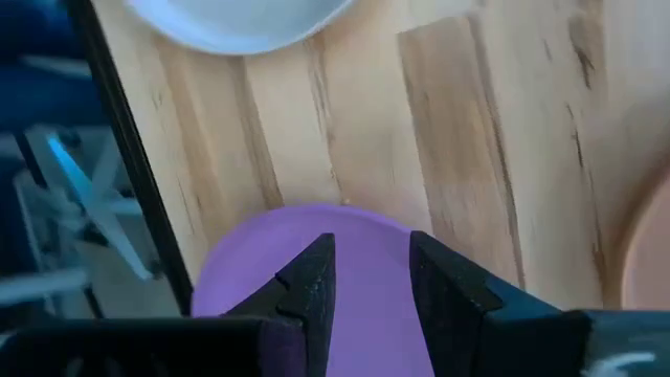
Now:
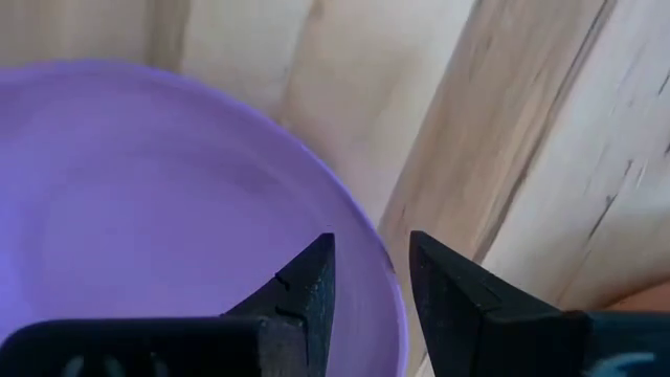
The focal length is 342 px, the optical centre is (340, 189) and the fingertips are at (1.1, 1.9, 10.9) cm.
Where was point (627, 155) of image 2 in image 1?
[562, 104]
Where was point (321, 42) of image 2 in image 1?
[342, 149]
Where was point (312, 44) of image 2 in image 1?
[338, 152]
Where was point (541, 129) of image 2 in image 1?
[492, 119]
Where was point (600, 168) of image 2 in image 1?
[550, 121]
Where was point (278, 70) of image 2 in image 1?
[328, 173]
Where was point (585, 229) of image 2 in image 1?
[575, 162]
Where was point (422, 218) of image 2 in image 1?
[458, 220]
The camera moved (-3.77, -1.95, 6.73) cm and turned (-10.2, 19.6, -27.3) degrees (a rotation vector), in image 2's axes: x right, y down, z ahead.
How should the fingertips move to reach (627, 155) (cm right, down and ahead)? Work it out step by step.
In image 1: (562, 104)
Lens distortion: small
Corrected for the turn = (562, 104) rotated by (10.2, -19.6, 27.3) degrees = (454, 131)
Shift in x = 454 - 627 = -173 px
Pixels from centre = 454 - 340 = 114 px
Depth = (focal length · move right - pixels from centre · move ahead) / shift = (342 · (-3.77) - 114 · 6.73) / (-173) = (-1289.34 - 767.22) / (-173) = -2056.56 / (-173) = 11.9 cm
Right of the camera = (x - centre x) · depth / focal length = (627 - 340) · 11.9 / 342 = 10.0 cm
Down from the camera = (y - centre y) · depth / focal length = (155 - 189) · 11.9 / 342 = -1.2 cm
Offset = (right, down, depth) - fingertips = (10.0, -1.2, 11.9) - (1.1, 1.9, 10.9) = (8.9, -3.1, 1.0) cm
If I closed now, would that point be between the fingertips? no
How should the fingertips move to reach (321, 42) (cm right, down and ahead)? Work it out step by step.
In image 1: (342, 149)
Lens distortion: small
Corrected for the turn = (342, 149) rotated by (10.2, -19.6, 27.3) degrees = (258, 60)
Shift in x = 258 - 321 = -63 px
Pixels from centre = 258 - 340 = -82 px
Depth = (focal length · move right - pixels from centre · move ahead) / shift = (342 · (-3.77) - (-82) · 6.73) / (-63) = (-1289.34 - (-551.86)) / (-63) = -737.48 / (-63) = 11.7 cm
Right of the camera = (x - centre x) · depth / focal length = (321 - 340) · 11.7 / 342 = -0.6 cm
Down from the camera = (y - centre y) · depth / focal length = (42 - 189) · 11.7 / 342 = -5.0 cm
Offset = (right, down, depth) - fingertips = (-0.6, -5.0, 11.7) - (1.1, 1.9, 10.9) = (-1.7, -6.9, 0.8) cm
If I closed now, would that point be between the fingertips? no
